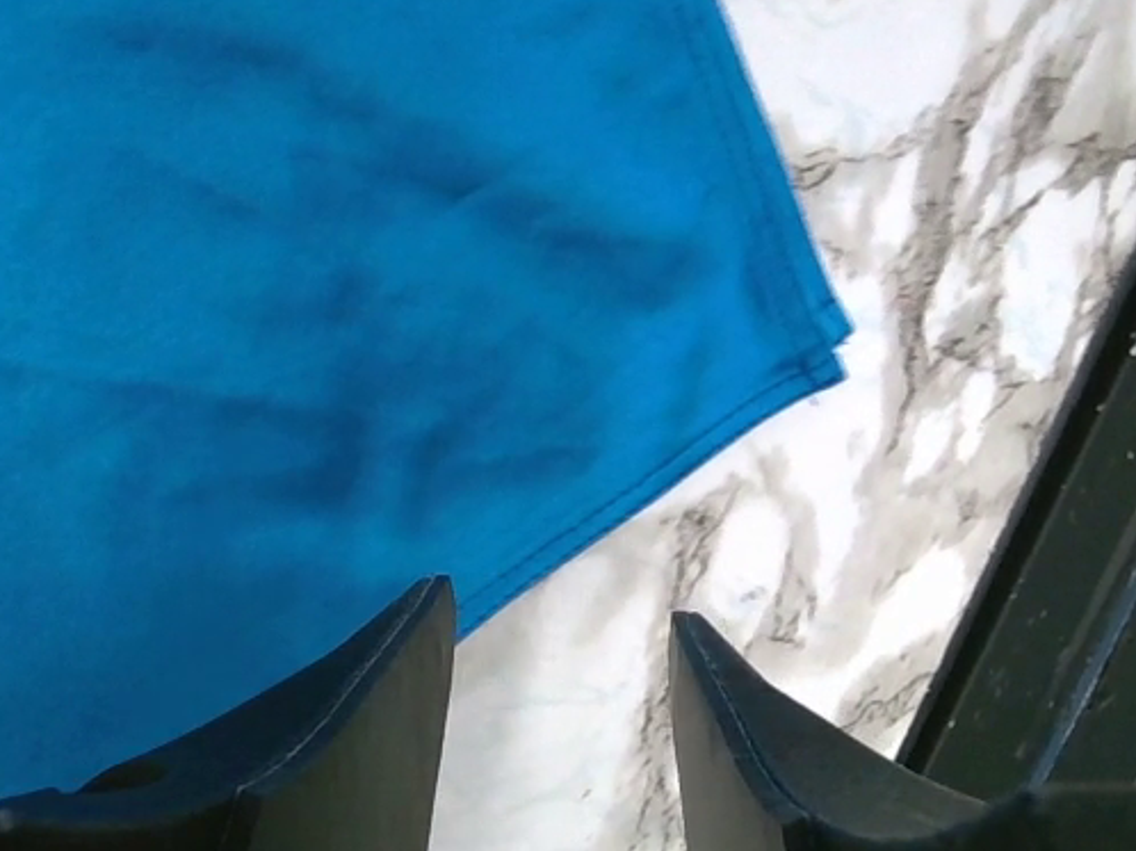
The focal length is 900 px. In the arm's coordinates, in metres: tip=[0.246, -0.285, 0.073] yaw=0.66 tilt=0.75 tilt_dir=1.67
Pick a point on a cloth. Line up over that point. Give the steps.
Cloth: pixel (297, 286)
Where the gripper would land: (458, 549)
Error right in the image ≈ -0.030 m
Error up in the image ≈ 0.056 m
Image right, in the arm's axes = (cos(yaw), sin(yaw)) = (cos(0.66), sin(0.66)) = (0.790, 0.613)
Image up, in the arm's axes = (-sin(yaw), cos(yaw)) = (-0.613, 0.790)
Move = error right · image right + error up · image up = -0.030 · (0.790, 0.613) + 0.056 · (-0.613, 0.790) = (-0.058, 0.026) m
Target = tip + move = (0.246, -0.285) + (-0.058, 0.026) = (0.188, -0.259) m
Length of the move = √((-0.058)² + 0.026²) = 0.064 m
Already lined up (within 0.02 m)? 0.064 ≥ 0.02, so no
